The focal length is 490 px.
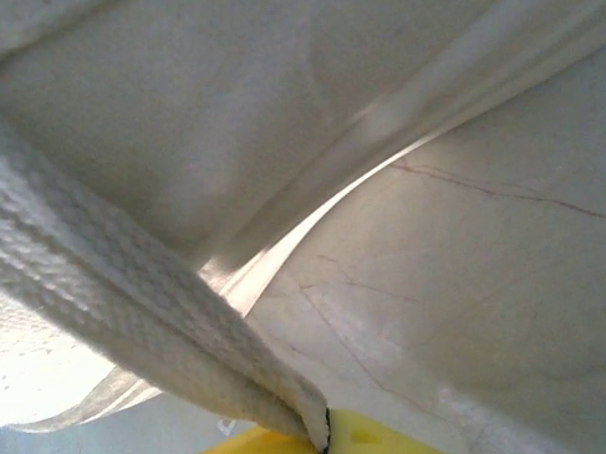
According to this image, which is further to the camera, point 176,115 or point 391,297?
point 391,297

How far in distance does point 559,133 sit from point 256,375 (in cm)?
6.7

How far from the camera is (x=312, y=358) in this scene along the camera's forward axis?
122 mm

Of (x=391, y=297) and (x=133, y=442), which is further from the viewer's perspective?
(x=133, y=442)

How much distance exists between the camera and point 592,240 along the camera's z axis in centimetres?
8.5

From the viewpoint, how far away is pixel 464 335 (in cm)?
10.0

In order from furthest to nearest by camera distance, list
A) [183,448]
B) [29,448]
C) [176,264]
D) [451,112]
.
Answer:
[29,448] > [183,448] > [451,112] > [176,264]

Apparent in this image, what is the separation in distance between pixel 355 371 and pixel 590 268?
0.056m

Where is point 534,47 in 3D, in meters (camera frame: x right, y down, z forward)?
(0.038, -0.029, 0.081)

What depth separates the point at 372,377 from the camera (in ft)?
0.373

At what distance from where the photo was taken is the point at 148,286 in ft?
0.205

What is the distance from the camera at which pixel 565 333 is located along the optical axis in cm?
9.0

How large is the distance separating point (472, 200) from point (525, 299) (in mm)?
22

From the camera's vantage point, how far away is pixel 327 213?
11.4 centimetres

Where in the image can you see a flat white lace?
[108,277]

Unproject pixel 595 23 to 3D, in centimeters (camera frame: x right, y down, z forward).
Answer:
(4.7, -3.3, 7.9)

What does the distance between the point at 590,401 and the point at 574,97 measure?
56 millimetres

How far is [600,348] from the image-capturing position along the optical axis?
87mm
